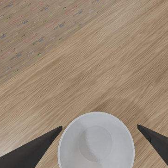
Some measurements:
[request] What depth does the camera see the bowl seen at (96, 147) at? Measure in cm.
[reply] 21.1 centimeters
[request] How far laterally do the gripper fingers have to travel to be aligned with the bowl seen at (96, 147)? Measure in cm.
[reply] left: 0.5 centimeters
